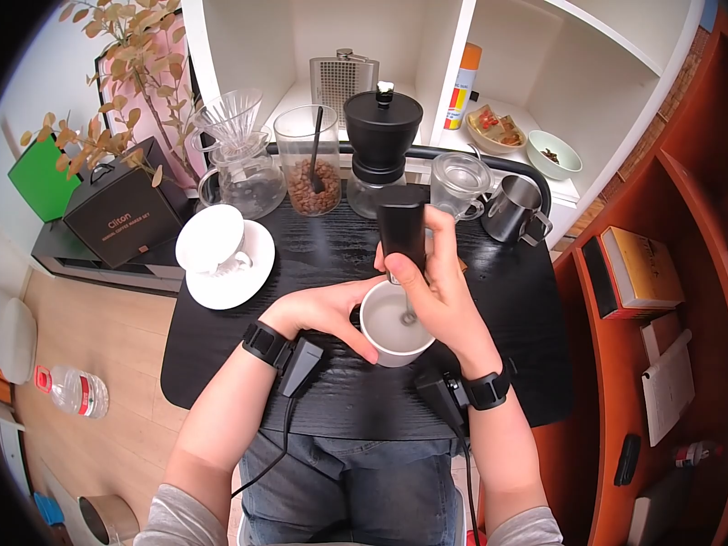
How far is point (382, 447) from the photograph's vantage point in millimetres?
385

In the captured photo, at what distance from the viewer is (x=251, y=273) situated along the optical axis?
0.361 metres

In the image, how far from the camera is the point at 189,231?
0.316 metres

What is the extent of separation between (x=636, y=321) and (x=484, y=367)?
53.8 centimetres

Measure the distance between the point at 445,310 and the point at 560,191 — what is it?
0.462 meters

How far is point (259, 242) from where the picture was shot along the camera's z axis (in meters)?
0.382

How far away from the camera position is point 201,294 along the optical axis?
344 mm

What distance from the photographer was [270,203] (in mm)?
439

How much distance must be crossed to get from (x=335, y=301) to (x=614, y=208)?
0.560 metres

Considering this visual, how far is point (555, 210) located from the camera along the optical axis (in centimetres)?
48.9

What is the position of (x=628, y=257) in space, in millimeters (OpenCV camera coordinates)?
(520, -32, 367)

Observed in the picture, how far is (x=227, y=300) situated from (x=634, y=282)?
691 millimetres

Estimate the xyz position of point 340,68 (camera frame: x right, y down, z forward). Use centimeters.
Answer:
(-4.8, -35.0, 38.5)

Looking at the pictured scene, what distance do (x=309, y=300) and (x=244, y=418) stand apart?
0.483ft

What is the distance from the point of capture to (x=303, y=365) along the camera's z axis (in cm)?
28.1

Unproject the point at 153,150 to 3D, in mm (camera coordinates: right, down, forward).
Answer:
(-628, -356, 587)

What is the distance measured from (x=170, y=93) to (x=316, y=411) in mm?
756

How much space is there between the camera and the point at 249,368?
0.857 ft
